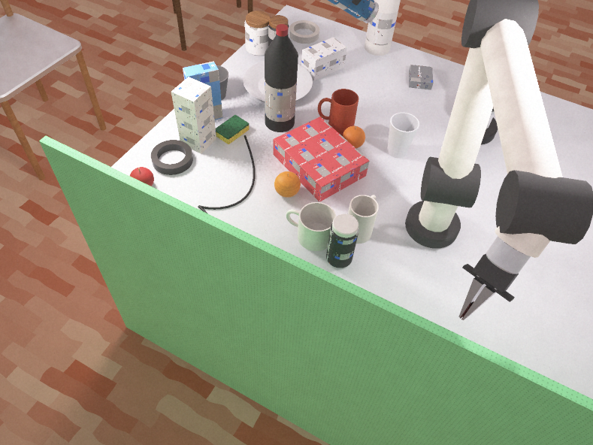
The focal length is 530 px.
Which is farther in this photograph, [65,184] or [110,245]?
[110,245]

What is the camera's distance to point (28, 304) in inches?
76.26

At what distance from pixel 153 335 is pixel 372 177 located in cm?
93.8

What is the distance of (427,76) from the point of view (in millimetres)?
1679

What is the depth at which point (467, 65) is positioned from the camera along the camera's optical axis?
3.413ft

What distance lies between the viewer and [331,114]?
1497 millimetres

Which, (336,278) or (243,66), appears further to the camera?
(243,66)

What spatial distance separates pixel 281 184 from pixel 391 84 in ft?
1.981

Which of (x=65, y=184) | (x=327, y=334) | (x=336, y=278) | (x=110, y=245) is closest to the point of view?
(x=336, y=278)

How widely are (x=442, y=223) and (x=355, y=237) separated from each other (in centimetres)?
24.0

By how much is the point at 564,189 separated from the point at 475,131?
33.2 centimetres

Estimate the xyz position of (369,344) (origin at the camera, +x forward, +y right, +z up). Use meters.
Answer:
(1.075, 0.149, -0.250)

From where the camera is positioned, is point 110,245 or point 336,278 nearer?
point 336,278

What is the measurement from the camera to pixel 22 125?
2.503 m

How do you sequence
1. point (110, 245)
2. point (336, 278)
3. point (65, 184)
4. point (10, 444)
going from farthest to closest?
point (10, 444) > point (110, 245) > point (65, 184) > point (336, 278)

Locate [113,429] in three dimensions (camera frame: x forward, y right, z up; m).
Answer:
(1.682, -0.586, -0.662)

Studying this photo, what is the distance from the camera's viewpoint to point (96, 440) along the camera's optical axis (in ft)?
5.447

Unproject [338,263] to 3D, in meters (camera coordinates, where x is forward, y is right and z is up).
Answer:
(1.231, 0.099, -0.096)

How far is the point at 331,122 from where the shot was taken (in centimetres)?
151.1

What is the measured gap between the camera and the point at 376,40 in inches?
68.42

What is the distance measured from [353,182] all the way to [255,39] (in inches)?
24.63

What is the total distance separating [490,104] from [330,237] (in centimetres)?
43.7

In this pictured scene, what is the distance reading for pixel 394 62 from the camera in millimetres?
1764
